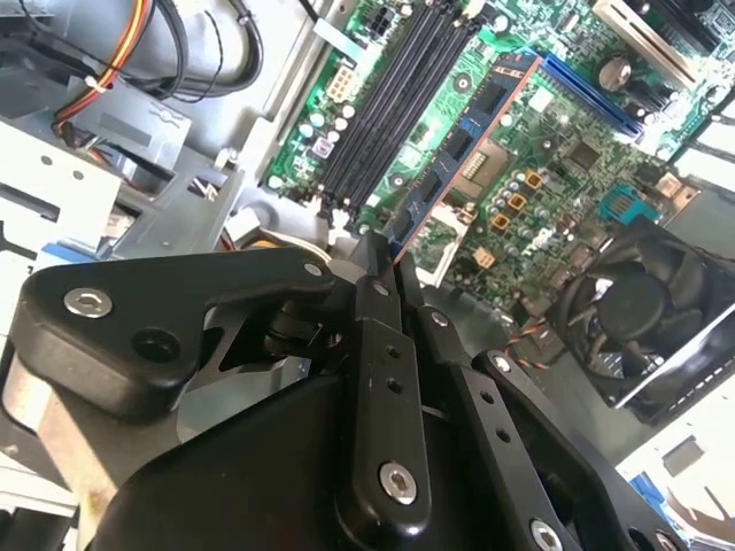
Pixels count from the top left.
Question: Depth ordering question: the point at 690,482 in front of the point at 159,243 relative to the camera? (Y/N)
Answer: N

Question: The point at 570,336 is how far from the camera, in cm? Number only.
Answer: 29.9

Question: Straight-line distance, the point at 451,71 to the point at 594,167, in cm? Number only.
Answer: 12.8

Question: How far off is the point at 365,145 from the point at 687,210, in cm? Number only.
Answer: 21.8

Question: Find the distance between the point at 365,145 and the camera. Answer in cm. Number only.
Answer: 29.7

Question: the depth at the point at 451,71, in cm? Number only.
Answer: 28.4

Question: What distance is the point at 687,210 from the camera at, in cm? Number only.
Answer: 29.9

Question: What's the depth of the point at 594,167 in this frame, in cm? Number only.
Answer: 32.4

